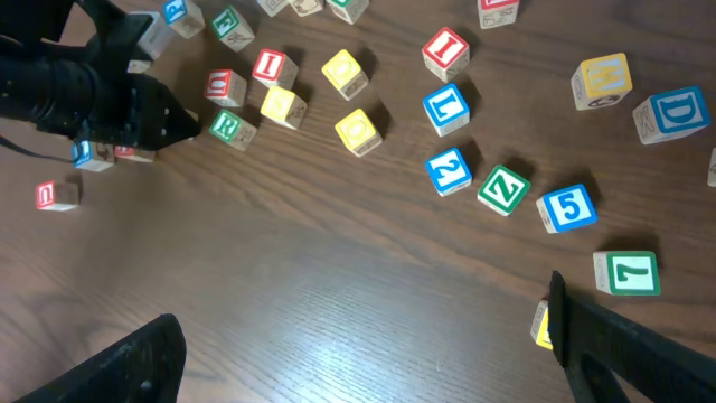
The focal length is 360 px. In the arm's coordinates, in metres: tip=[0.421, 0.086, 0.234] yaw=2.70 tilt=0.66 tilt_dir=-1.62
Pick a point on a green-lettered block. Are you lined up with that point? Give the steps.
Green-lettered block: pixel (506, 186)
Spot straight below the gripper: (432, 284)
Offset right in the image ≈ 0.063 m
Offset up in the image ≈ 0.077 m
Image right, in the arm's axes = (cos(yaw), sin(yaw)) = (cos(2.70), sin(2.70)) = (-0.904, 0.427)
Image up, in the arm's axes = (-sin(yaw), cos(yaw)) = (-0.427, -0.904)
Move = offset right · image right + offset up · image up = 0.063 · (-0.904, 0.427) + 0.077 · (-0.427, -0.904) = (-0.090, -0.043) m
Target = tip + move = (0.421, 0.086) + (-0.090, -0.043) = (0.331, 0.043) m
Distance to move = √((-0.090)² + (-0.043)²) = 0.100 m
Lined up (within 0.02 m)? 0.100 ≥ 0.02, so no
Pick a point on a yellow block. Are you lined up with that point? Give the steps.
Yellow block: pixel (605, 71)
Spot straight below the gripper: (432, 284)
Offset right in the image ≈ 0.139 m
Offset up in the image ≈ 0.162 m
Image right, in the arm's axes = (cos(yaw), sin(yaw)) = (cos(2.70), sin(2.70)) = (-0.904, 0.427)
Image up, in the arm's axes = (-sin(yaw), cos(yaw)) = (-0.427, -0.904)
Move = offset right · image right + offset up · image up = 0.139 · (-0.904, 0.427) + 0.162 · (-0.427, -0.904) = (-0.195, -0.087) m
Target = tip + move = (0.421, 0.086) + (-0.195, -0.087) = (0.226, -0.001) m
Distance to move = √((-0.195)² + (-0.087)²) = 0.214 m
Lined up (within 0.02 m)? 0.214 ≥ 0.02, so no
